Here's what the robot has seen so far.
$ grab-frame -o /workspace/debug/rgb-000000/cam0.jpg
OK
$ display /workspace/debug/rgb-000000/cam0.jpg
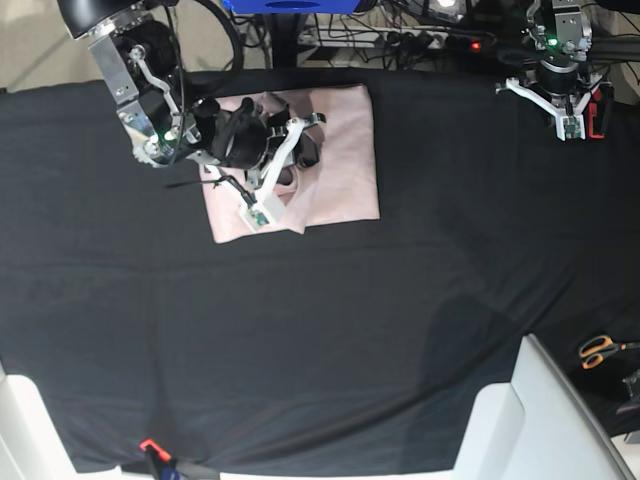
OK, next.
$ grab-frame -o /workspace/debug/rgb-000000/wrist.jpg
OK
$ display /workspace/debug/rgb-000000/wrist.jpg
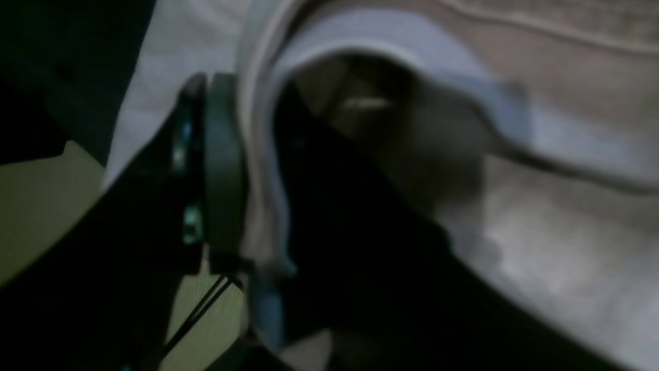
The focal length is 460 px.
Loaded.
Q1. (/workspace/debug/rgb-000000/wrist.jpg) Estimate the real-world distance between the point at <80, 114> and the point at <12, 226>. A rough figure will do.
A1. 1.43 meters

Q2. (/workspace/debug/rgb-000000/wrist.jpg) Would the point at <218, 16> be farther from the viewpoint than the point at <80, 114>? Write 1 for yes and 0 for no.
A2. 0

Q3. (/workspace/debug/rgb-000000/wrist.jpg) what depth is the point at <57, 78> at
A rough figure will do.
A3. 0.22 meters

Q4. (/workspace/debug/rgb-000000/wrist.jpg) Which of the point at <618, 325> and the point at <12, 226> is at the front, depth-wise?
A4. The point at <618, 325>

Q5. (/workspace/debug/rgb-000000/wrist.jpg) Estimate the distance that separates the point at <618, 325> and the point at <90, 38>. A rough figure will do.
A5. 0.23 meters

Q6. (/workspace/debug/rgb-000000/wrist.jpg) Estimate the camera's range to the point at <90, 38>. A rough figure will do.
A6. 0.21 meters

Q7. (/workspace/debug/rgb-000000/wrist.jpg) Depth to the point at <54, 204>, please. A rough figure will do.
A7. 1.23 meters

